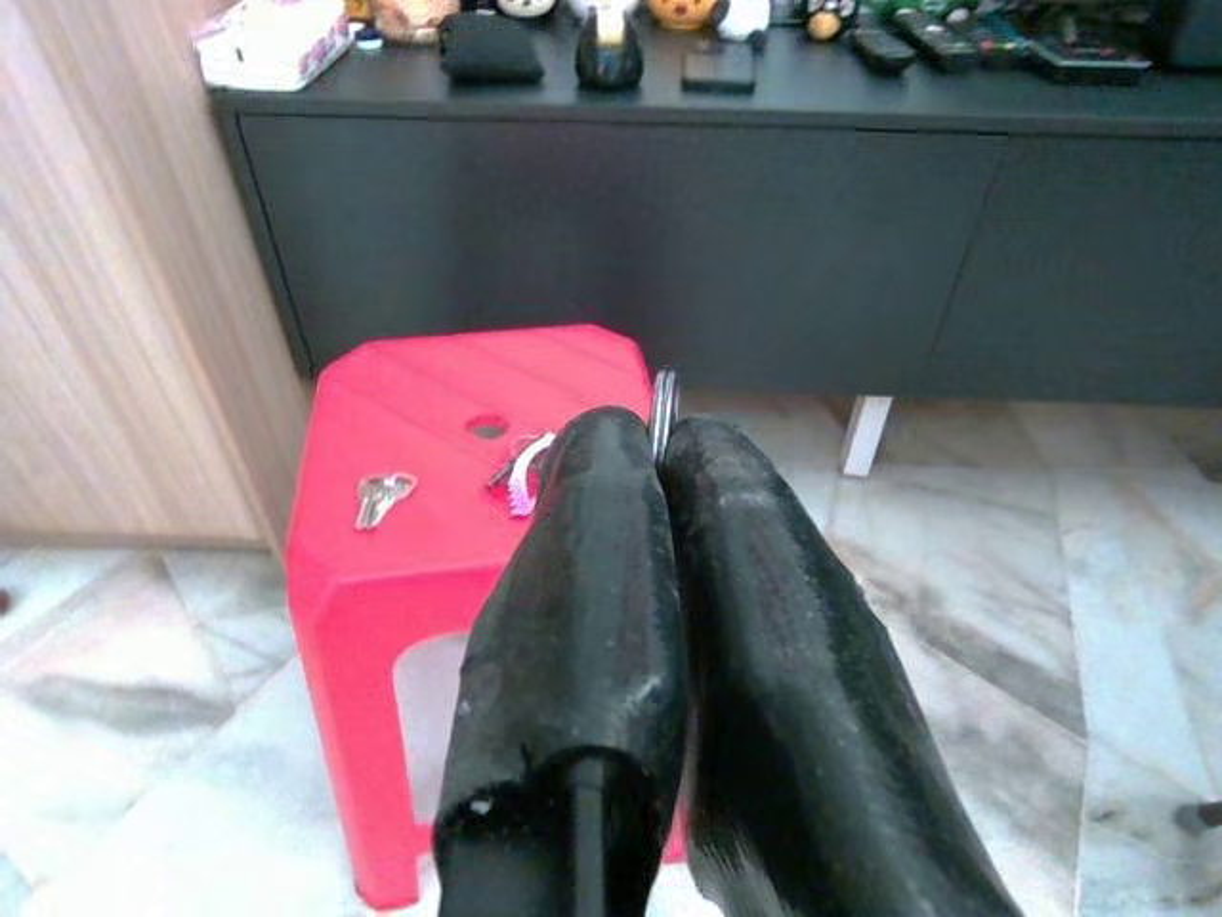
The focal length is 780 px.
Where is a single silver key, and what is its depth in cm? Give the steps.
Location: (382, 495)
Edge pixels: (357, 515), (400, 472)
Size in pixels = √((400 − 357)² + (515 − 472)²) = 61 px
Real size ≈ 4.2 cm
Depth = focal length × real size ÷ size in pixels = 780 × 4.2 ÷ 61 = 53.7 cm
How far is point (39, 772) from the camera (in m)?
0.851
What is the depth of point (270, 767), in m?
0.854
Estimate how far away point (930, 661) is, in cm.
95.7
